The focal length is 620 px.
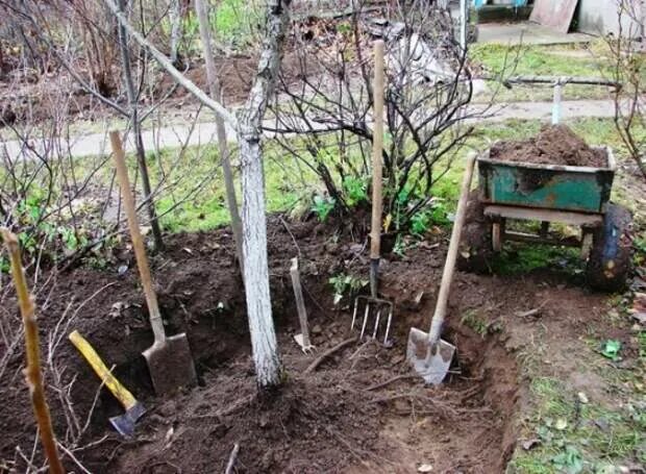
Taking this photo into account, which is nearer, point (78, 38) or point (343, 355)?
point (343, 355)

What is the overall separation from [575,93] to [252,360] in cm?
576

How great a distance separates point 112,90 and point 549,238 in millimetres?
6592

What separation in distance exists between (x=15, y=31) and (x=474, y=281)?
5.03 m

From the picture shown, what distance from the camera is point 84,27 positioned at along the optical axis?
7.43 metres

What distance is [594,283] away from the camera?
373cm

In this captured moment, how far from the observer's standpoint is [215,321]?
4117mm

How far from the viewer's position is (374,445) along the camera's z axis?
3.18 meters

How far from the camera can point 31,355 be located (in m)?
1.34

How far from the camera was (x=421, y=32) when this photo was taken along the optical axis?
4.55 m

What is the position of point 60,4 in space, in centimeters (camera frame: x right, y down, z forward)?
(-260, -230, 617)

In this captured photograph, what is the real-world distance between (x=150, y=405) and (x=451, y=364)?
1813mm

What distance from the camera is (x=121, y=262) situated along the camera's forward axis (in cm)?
435

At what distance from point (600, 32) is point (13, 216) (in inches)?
388

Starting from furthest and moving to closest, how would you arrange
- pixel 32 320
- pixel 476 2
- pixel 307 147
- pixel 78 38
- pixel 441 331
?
pixel 476 2 → pixel 78 38 → pixel 307 147 → pixel 441 331 → pixel 32 320

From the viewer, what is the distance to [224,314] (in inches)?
163

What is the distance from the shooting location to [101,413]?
3.54m

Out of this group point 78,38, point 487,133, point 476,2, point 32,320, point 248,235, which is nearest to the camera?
point 32,320

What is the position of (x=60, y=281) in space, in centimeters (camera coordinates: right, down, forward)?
(-173, 30, 412)

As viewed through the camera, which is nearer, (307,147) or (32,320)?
(32,320)

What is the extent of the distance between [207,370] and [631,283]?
271cm

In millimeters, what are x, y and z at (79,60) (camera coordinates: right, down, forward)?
(-3202, -2317, 8195)
